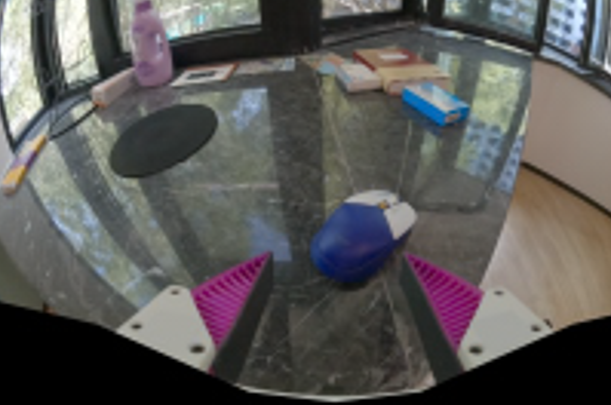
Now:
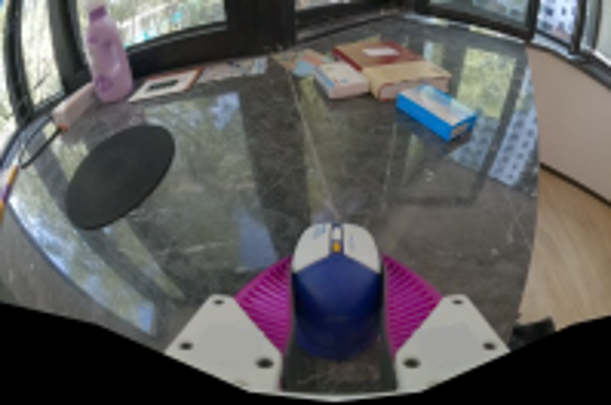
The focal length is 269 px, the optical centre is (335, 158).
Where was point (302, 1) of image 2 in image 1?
[325, 10]
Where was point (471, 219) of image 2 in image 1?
[455, 181]
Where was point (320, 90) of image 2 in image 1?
[341, 86]
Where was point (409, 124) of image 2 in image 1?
[412, 113]
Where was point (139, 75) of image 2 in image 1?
[179, 65]
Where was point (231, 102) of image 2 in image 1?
[265, 91]
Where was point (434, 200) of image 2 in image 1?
[426, 166]
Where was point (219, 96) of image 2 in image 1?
[254, 86]
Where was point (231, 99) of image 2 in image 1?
[265, 89]
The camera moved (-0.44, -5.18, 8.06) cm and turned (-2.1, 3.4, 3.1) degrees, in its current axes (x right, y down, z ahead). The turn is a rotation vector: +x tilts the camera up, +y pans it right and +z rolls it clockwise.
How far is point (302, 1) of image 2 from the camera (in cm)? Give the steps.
Same point in image 1: (325, 10)
Lens distortion: too large to triangulate
Depth by eye ≈ 65.9 cm
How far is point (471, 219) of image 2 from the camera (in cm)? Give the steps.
Same point in image 1: (455, 181)
Lens distortion: too large to triangulate
Depth by eye ≈ 24.1 cm
